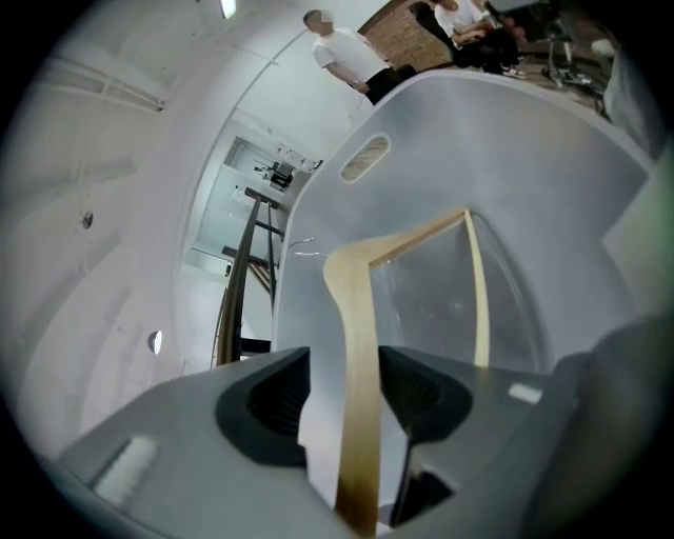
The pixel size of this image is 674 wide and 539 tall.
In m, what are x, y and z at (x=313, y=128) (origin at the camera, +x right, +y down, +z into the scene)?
(-0.621, -2.918, 2.628)

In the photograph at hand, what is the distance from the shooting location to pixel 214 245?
428.6cm

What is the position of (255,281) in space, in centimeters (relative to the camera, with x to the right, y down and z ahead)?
(-182.6, 25.6, 304.9)

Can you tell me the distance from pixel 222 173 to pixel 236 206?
3.507 feet

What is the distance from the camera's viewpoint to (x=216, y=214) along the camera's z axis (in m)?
3.902

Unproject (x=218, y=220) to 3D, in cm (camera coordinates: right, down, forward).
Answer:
(-381.4, -149.7, 401.5)

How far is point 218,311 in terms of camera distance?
388.1 cm

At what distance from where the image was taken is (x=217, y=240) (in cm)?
426.6

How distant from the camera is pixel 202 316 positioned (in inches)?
146.84

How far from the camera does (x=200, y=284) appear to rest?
3.379m

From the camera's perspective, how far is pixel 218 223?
13.315ft

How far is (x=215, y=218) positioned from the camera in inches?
155.31

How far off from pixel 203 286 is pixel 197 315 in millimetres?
1107

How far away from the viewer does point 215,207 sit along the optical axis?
3802 mm
